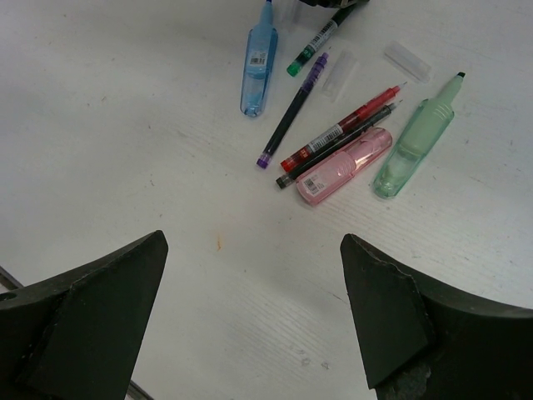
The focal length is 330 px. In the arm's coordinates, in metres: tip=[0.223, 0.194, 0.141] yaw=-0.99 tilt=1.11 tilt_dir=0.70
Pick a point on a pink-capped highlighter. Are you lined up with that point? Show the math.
Pink-capped highlighter: at (322, 179)
Spot straight below the gripper: (294, 256)
Error right in the picture ~ 0.026 m
Error up in the picture ~ 0.060 m
Picture right, in the arm's axes = (cos(yaw), sin(yaw)) = (cos(-0.99), sin(-0.99)) = (0.549, -0.836)
Picture up, in the arm's axes = (-sin(yaw), cos(yaw)) = (0.836, 0.549)
Move = error right * picture right + error up * picture up = 0.026 * (0.549, -0.836) + 0.060 * (0.836, 0.549) = (0.064, 0.011) m
New position = tip + move = (0.223, 0.194) + (0.064, 0.011) = (0.287, 0.205) m
Distance to move = sqrt(0.064**2 + 0.011**2) = 0.065 m
Lined up (within 0.02 m)? 0.065 >= 0.02, so no
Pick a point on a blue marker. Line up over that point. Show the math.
Blue marker: at (261, 37)
Spot straight below the gripper: (294, 256)
Error right in the picture ~ -0.024 m
Error up in the picture ~ 0.195 m
Picture right, in the arm's axes = (cos(yaw), sin(yaw)) = (cos(-0.99), sin(-0.99)) = (0.549, -0.836)
Picture up, in the arm's axes = (-sin(yaw), cos(yaw)) = (0.836, 0.549)
Move = error right * picture right + error up * picture up = -0.024 * (0.549, -0.836) + 0.195 * (0.836, 0.549) = (0.150, 0.127) m
New position = tip + move = (0.223, 0.194) + (0.150, 0.127) = (0.373, 0.321) m
Distance to move = sqrt(0.150**2 + 0.127**2) = 0.197 m
Lined up before moving (within 0.02 m)? 0.197 >= 0.02, so no
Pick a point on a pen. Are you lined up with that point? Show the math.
Pen: at (315, 72)
Spot straight below the gripper: (294, 256)
Error right in the picture ~ 0.022 m
Error up in the picture ~ 0.158 m
Picture right, in the arm's axes = (cos(yaw), sin(yaw)) = (cos(-0.99), sin(-0.99)) = (0.549, -0.836)
Picture up, in the arm's axes = (-sin(yaw), cos(yaw)) = (0.836, 0.549)
Move = error right * picture right + error up * picture up = 0.022 * (0.549, -0.836) + 0.158 * (0.836, 0.549) = (0.144, 0.068) m
New position = tip + move = (0.223, 0.194) + (0.144, 0.068) = (0.367, 0.262) m
Distance to move = sqrt(0.144**2 + 0.068**2) = 0.159 m
Lined up (within 0.02 m)? 0.159 >= 0.02, so no
